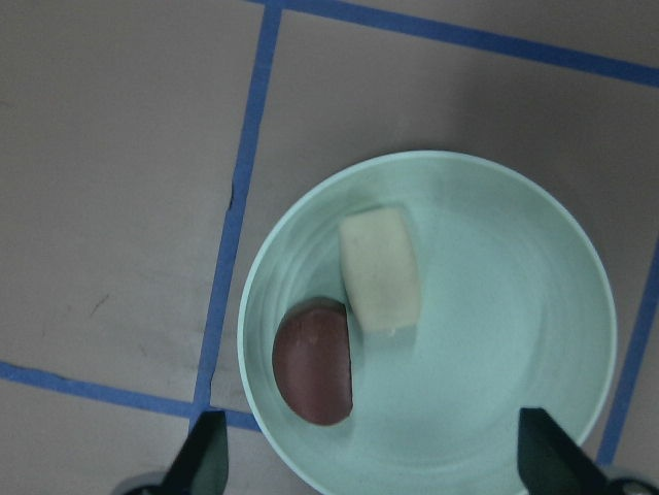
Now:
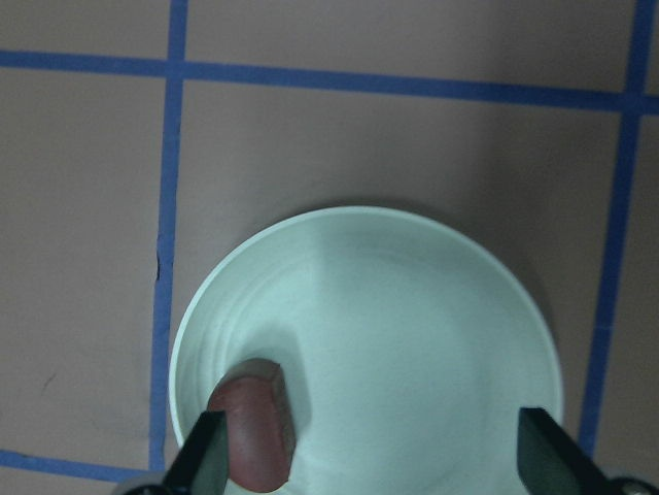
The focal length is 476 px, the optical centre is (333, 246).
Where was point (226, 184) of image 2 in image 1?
[311, 120]
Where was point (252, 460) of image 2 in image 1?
[322, 390]
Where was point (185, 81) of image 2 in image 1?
[284, 11]
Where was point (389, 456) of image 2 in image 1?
[440, 405]
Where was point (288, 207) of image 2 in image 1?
[371, 150]
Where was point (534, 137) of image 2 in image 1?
[617, 110]
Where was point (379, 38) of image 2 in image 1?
out of view
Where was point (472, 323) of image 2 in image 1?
[537, 281]
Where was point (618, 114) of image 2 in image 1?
out of view
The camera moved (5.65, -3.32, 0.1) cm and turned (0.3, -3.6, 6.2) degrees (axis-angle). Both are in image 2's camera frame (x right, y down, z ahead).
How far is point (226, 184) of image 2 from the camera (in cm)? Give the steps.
Match in image 1: (311, 120)
Lens distortion: small
Corrected for the turn = (311, 120) rotated by (-0.3, 3.6, -6.2) degrees = (328, 124)
Parallax in x = 328 - 226 = 102 px
Pixels from centre = 328 - 333 = -5 px
Depth = (focal length * move right - pixels from centre * move ahead) / parallax = (476 * 5.65 - (-5) * 0.1) / 102 = (2689.4 - (-0.5)) / 102 = 2689.9 / 102 = 26.4 cm
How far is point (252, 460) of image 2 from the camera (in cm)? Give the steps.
Match in image 1: (322, 390)
Lens distortion: small
Corrected for the turn = (322, 390) rotated by (-0.3, 3.6, -6.2) degrees = (368, 392)
Parallax in x = 368 - 252 = 116 px
Pixels from centre = 368 - 333 = 35 px
Depth = (focal length * move right - pixels from centre * move ahead) / parallax = (476 * 5.65 - 35 * 0.1) / 116 = (2689.4 - 3.5) / 116 = 2685.9 / 116 = 23.2 cm
